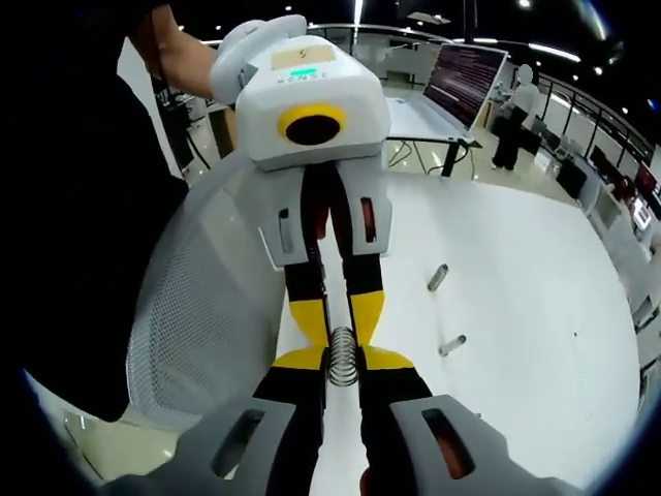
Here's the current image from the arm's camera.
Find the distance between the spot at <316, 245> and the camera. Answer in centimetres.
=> around 14.5cm
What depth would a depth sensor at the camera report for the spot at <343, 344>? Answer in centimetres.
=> around 12.4cm
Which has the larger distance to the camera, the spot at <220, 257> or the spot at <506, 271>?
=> the spot at <506, 271>
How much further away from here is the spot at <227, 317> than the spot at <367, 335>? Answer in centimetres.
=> around 14.1cm
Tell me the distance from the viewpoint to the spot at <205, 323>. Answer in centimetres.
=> around 22.7cm
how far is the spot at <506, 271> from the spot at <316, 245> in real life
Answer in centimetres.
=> around 39.6cm
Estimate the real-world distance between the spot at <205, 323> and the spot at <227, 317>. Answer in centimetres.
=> around 4.7cm
